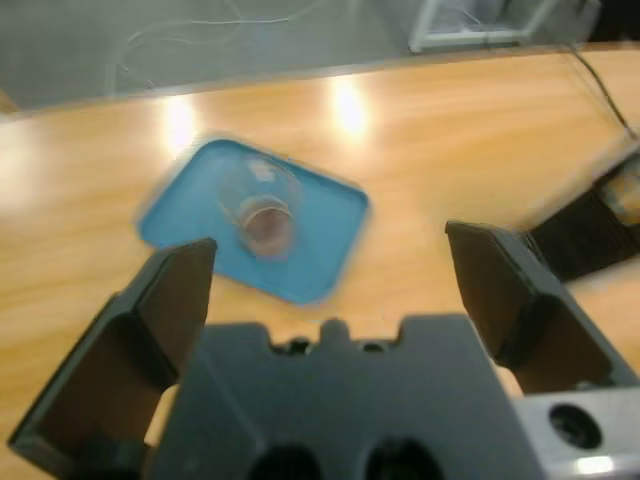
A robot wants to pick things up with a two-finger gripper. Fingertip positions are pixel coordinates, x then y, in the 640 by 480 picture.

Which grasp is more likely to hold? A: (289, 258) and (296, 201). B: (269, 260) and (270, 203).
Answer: B

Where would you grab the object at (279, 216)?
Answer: [[232, 238], [300, 219]]

